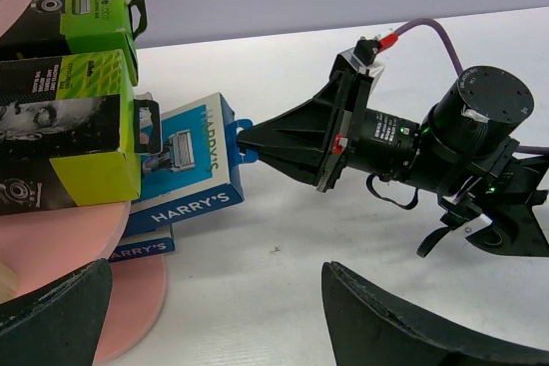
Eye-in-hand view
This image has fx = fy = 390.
the black-and-lime pack @ (x=20, y=135) forward offset from fingertips along the approach axis: 11.2 centimeters
sideways alignment to the black-and-lime pack @ (x=20, y=135): Left: 12.7 centimeters
